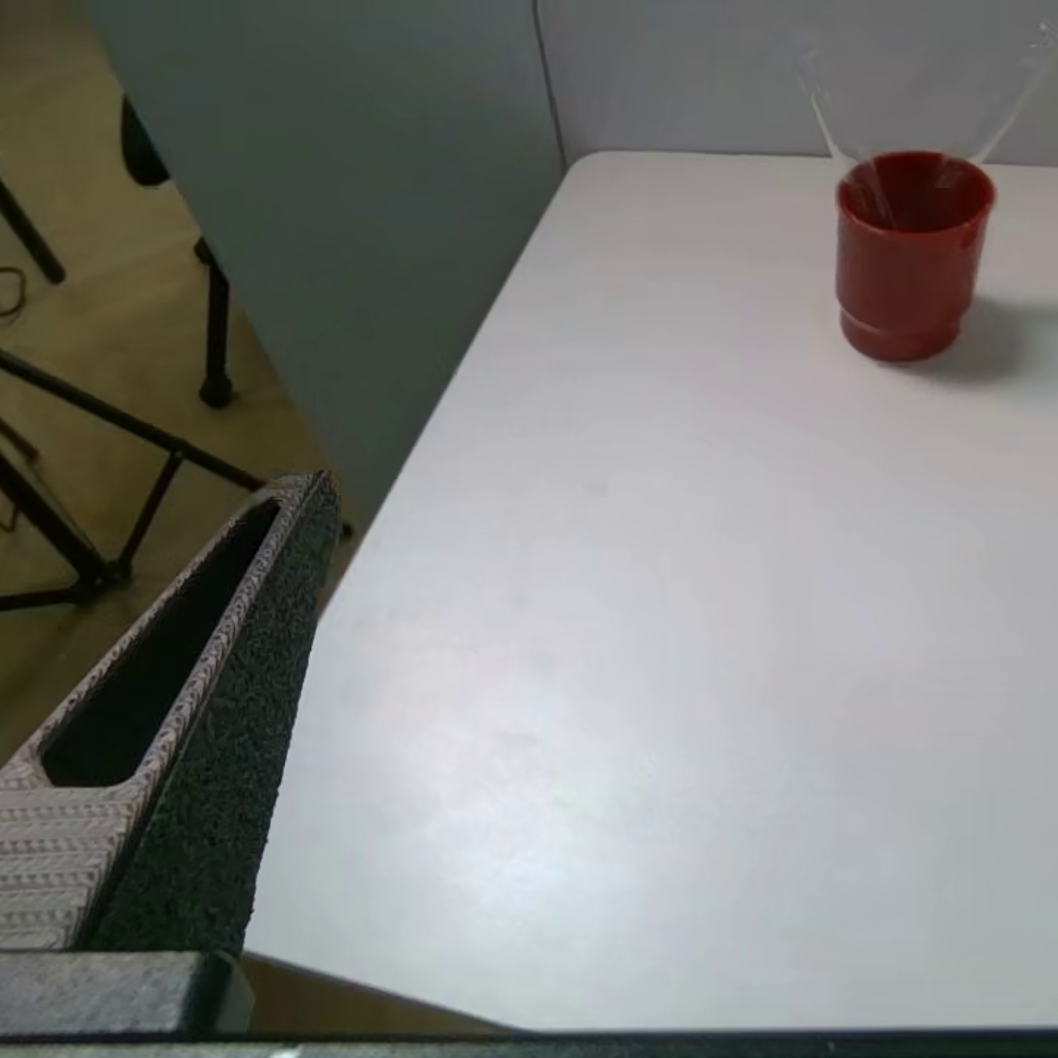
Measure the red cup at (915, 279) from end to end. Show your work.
True size ~ 11.4 cm
Endpoints: (914, 359), (917, 152)
Size in pixels = sqrt((917 - 914)**2 + (359 - 152)**2) = 207 px
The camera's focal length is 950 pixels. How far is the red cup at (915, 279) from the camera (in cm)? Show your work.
Depth = focal length * true size / size in pixels = 950 * 11.4 / 207 = 52.3 cm
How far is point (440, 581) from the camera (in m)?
0.493
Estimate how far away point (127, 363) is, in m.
2.055
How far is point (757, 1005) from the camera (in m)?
0.346
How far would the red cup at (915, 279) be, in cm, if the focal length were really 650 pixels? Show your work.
Depth = focal length * true size / size in pixels = 650 * 11.4 / 207 = 35.8 cm
